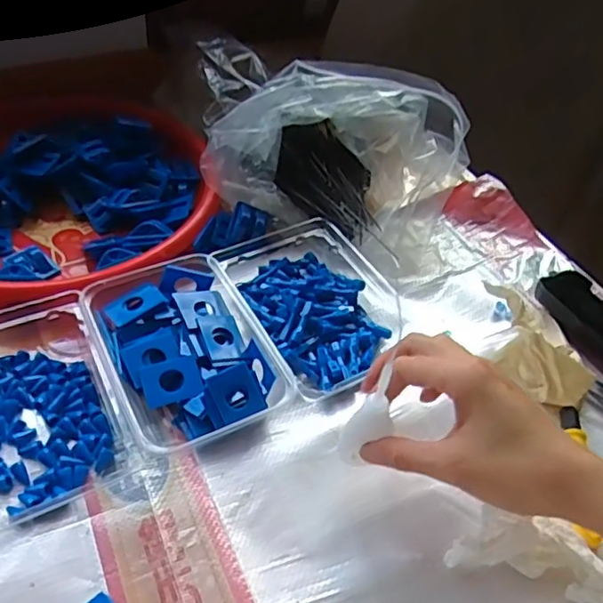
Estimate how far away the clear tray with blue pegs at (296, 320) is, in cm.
50.1
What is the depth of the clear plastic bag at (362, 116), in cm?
57.8
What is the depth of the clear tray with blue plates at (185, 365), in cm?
44.8
